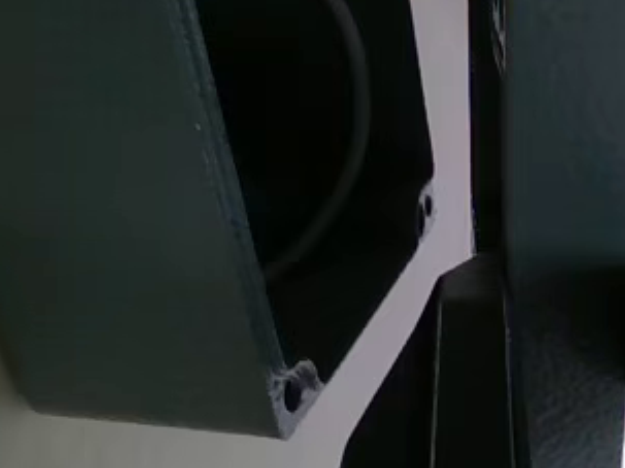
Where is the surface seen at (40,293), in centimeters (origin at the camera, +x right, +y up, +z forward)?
(-3.4, -0.8, 10.9)

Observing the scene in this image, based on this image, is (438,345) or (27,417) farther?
(27,417)

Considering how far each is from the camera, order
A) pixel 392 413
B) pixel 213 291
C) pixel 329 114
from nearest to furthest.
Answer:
pixel 392 413 → pixel 213 291 → pixel 329 114

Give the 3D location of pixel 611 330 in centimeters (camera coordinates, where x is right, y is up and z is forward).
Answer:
(3.4, -1.1, 8.7)

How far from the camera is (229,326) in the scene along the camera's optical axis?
99 millimetres

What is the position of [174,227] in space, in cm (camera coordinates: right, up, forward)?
(-1.6, 0.1, 9.7)

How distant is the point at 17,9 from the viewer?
9.3cm

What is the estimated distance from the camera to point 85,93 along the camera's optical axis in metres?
0.094

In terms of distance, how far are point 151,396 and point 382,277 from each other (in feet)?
0.145

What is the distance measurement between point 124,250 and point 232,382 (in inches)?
0.81

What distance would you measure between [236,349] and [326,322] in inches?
0.83

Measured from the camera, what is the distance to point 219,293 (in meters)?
0.098

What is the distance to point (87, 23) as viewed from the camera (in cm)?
9.1

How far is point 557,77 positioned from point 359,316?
0.058 m

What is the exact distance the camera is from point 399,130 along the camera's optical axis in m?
0.150

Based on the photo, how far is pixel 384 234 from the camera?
14.1 centimetres

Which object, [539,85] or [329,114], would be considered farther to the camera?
[329,114]

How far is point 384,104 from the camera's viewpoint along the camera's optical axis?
0.484ft

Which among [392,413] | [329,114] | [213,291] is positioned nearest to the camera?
[392,413]

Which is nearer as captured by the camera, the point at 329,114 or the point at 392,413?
the point at 392,413

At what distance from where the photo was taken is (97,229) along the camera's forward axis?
101 mm

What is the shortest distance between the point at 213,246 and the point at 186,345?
0.050 ft
